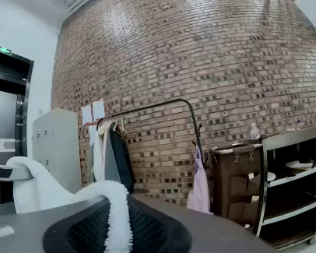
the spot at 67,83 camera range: 182.0 cm
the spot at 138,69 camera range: 147.0 cm
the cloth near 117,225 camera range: 8.1 cm
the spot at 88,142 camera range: 153.2 cm
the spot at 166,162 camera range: 126.5 cm
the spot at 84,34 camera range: 190.3 cm
